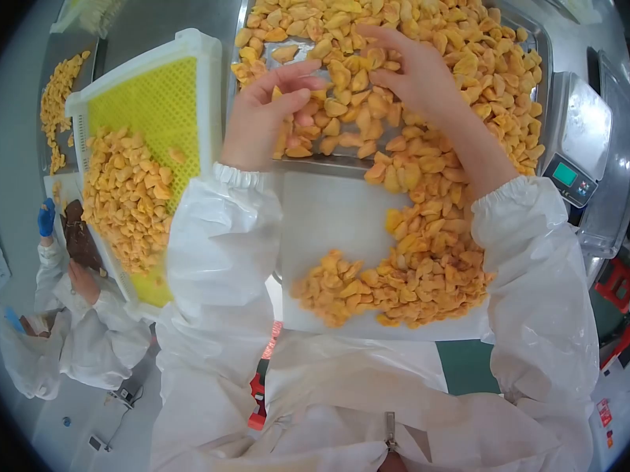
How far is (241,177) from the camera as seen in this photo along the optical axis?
18.4 cm

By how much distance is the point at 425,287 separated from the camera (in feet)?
1.004

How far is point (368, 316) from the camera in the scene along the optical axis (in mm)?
415

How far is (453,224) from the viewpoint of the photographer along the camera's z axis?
27.8 cm

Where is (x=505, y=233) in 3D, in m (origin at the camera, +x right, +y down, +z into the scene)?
(0.173, -0.001, 0.170)

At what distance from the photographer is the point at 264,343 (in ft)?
0.837

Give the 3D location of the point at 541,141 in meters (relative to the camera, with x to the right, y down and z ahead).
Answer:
(0.343, -0.143, 0.224)

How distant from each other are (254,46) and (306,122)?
0.161 metres

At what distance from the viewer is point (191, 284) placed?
0.201 metres

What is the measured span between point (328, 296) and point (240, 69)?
34.2 centimetres

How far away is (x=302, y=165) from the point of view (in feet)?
1.022

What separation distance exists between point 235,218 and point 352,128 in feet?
0.666

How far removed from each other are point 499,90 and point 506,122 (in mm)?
45

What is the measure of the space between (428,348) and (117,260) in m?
0.731

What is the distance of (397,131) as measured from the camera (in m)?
0.281

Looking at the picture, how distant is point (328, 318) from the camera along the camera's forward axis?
39.6 centimetres

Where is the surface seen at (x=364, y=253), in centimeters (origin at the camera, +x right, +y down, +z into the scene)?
(7.0, 2.6, 34.2)
